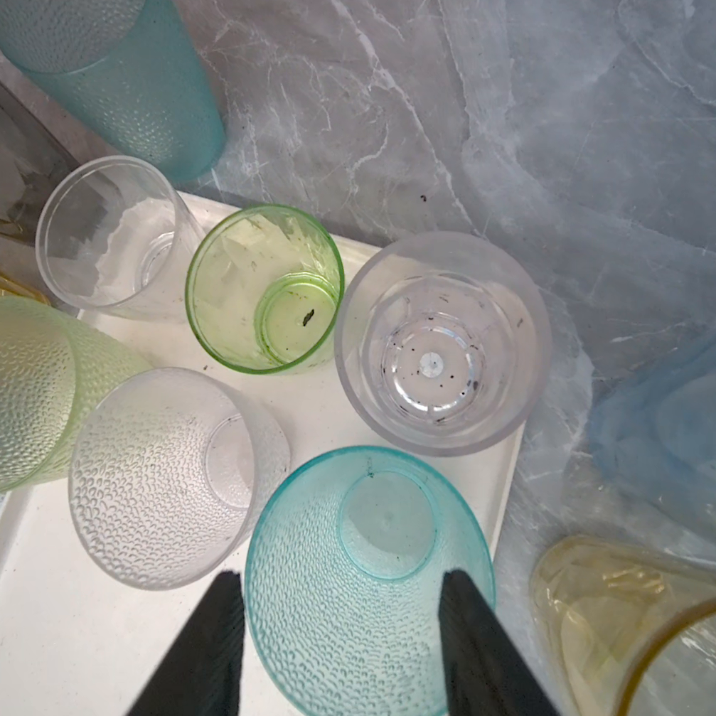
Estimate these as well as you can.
**Say whether the tray at [309, 412] is less than 10 cm from the pincer tips. (Y/N)**
N

